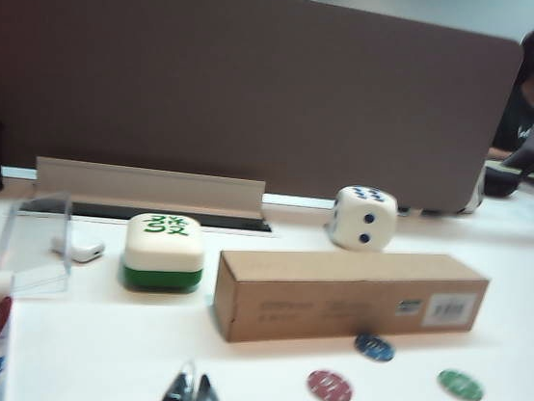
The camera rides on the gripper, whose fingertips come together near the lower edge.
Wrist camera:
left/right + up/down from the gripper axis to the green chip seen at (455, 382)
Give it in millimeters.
right by 213mm and down by 252mm
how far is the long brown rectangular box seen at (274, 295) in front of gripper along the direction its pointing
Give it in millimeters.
258mm
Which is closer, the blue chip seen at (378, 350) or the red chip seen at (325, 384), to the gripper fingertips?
the red chip
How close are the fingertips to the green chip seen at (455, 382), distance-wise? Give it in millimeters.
397mm
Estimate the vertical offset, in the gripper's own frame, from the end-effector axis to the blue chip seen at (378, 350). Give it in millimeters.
down by 248mm
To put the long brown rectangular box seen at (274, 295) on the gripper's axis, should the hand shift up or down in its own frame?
down
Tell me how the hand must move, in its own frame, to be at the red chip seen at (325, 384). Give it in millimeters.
right by 86mm, down by 231mm and forward by 198mm
